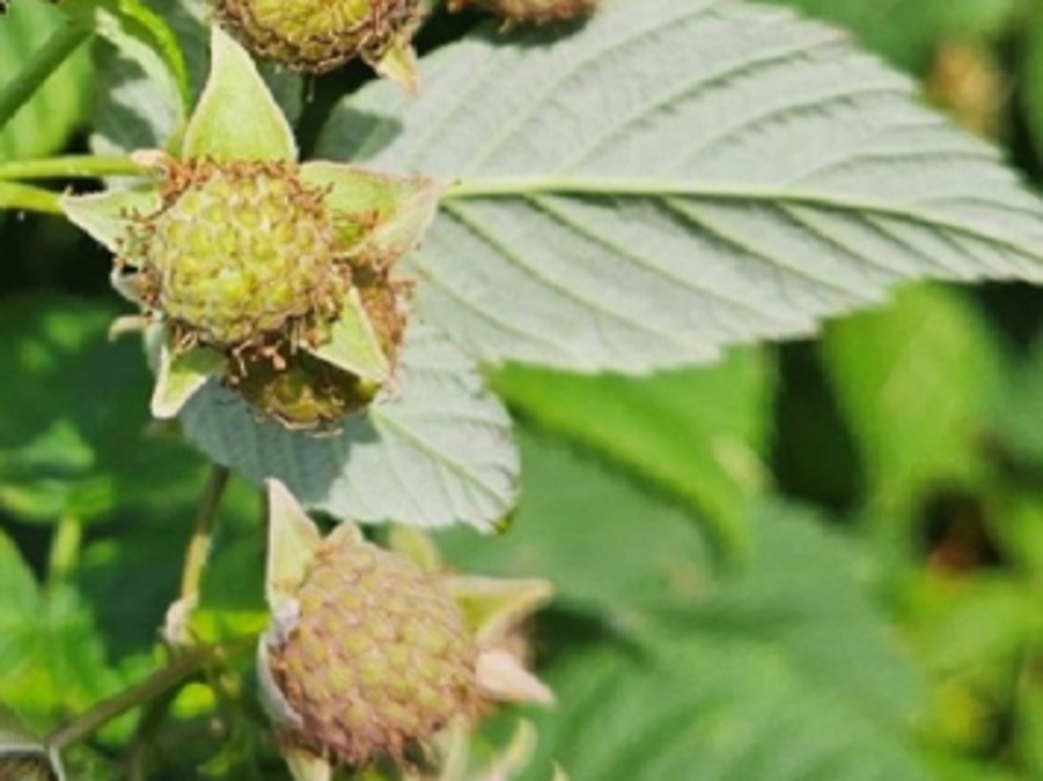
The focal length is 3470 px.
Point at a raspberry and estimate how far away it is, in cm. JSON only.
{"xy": [368, 656], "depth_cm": 22.4}
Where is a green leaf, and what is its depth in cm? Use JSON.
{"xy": [383, 447], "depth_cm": 24.4}
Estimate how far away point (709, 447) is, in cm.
35.0
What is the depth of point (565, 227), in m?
0.259
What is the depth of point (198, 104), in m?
0.225
